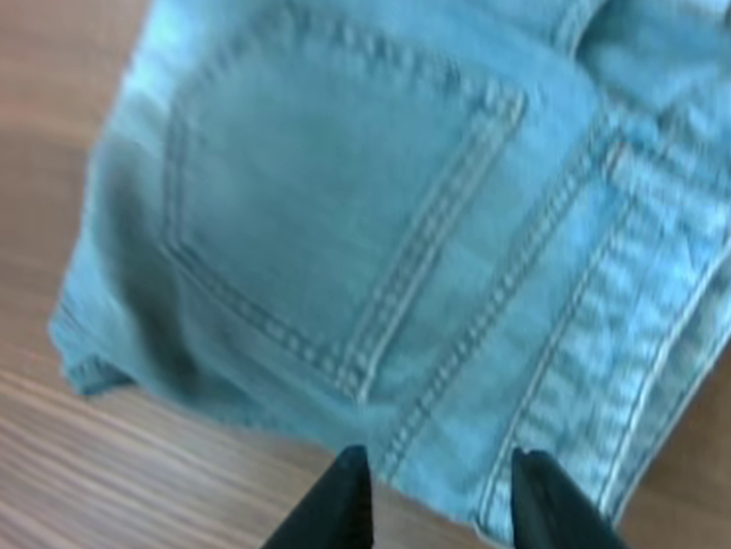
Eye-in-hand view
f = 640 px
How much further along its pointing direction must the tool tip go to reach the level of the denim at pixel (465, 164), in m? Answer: 0.161 meters.
